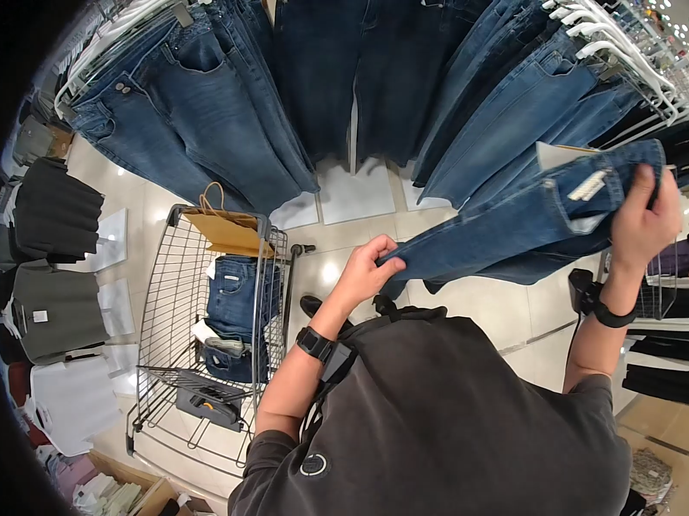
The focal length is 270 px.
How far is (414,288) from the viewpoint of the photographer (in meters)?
1.43

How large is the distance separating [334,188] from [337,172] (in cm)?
9.9

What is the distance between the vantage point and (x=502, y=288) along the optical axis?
1448 millimetres

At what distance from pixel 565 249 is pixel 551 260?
0.196 ft

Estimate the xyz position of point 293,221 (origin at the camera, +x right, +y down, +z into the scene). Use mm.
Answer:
(-289, -203, 1462)

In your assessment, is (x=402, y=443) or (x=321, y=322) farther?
(x=321, y=322)

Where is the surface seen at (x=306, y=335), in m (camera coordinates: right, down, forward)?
(-0.060, 0.115, 0.385)

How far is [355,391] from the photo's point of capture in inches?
11.89

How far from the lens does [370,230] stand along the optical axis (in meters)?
1.50

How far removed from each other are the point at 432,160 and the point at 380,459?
38.57 inches

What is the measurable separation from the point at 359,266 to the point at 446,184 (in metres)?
0.78

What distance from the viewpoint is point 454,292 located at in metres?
1.44

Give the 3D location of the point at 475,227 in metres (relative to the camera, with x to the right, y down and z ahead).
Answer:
(0.133, -0.033, 0.244)

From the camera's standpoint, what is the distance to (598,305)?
0.659 feet

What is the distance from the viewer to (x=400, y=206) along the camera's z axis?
4.931 feet

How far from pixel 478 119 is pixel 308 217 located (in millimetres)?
1080

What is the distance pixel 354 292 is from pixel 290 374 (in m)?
0.16

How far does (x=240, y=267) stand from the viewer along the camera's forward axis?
2.847 ft

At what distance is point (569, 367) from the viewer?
0.923 feet
